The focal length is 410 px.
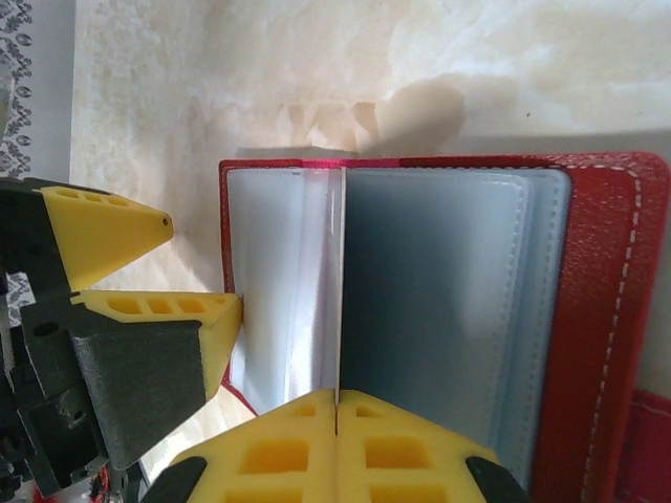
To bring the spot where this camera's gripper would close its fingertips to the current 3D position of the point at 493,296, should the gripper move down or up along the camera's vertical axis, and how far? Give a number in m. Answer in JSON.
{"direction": "up", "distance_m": 0.027}

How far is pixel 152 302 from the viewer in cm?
14.3

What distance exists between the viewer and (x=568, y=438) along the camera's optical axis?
80mm

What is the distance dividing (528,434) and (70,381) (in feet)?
0.404

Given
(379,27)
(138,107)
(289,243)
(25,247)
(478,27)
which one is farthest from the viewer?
(138,107)

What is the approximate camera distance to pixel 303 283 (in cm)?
13.5

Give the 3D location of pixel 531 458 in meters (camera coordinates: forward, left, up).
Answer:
(0.085, -0.041, -0.042)

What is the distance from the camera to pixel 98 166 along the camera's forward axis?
0.392m

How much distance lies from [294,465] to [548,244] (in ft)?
0.206

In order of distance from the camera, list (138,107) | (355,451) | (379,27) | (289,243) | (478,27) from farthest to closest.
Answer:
(138,107) > (289,243) > (379,27) > (478,27) > (355,451)

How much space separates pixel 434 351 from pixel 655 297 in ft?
0.149

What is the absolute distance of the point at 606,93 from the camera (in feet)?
0.253

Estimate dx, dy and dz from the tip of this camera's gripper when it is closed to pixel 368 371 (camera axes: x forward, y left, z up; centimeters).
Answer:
(2.4, -0.9, 0.3)

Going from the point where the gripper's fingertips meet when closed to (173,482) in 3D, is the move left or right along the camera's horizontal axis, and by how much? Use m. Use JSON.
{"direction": "left", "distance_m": 0.024}

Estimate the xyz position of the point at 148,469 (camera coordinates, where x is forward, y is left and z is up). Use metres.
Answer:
(0.303, 0.139, -0.159)

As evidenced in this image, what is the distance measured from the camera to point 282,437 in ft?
0.233

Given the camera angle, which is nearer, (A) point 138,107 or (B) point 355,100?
(B) point 355,100

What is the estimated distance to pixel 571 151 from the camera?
0.082 m

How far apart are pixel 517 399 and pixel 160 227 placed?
0.670 feet

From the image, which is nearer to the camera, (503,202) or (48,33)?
(503,202)

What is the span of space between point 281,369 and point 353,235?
0.196 feet

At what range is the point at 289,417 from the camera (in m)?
0.077

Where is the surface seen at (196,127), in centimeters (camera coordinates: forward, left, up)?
(21.8, 7.4, 6.8)

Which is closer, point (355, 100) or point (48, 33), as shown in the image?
point (355, 100)

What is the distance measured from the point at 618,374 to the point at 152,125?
28.3 centimetres

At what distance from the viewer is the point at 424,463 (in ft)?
0.221

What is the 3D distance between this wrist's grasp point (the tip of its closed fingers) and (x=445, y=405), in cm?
2.6
